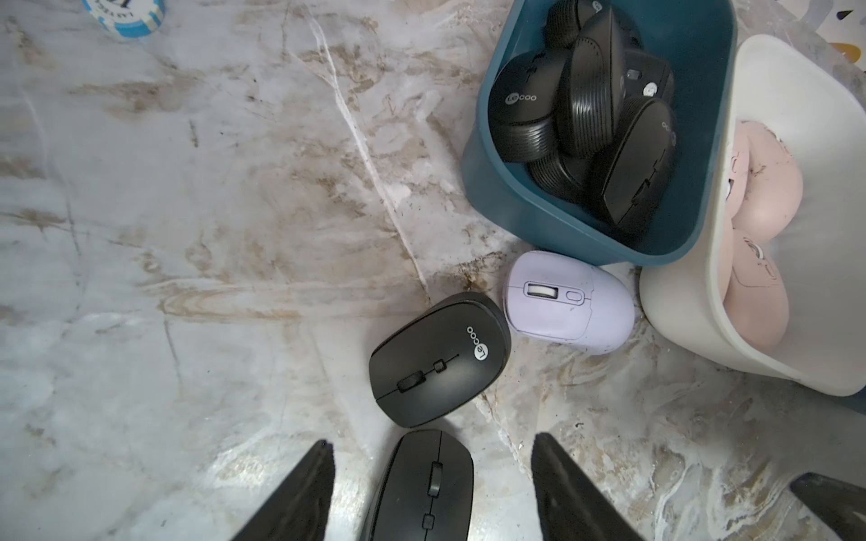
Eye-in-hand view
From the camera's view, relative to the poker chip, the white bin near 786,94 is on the right.
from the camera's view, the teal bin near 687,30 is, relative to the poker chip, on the right.
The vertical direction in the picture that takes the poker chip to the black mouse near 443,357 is down.
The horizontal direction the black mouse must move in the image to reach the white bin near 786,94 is right.
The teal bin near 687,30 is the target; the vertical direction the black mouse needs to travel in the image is up.
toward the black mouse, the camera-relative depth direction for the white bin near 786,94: closer
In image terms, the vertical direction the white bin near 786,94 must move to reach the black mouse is down.
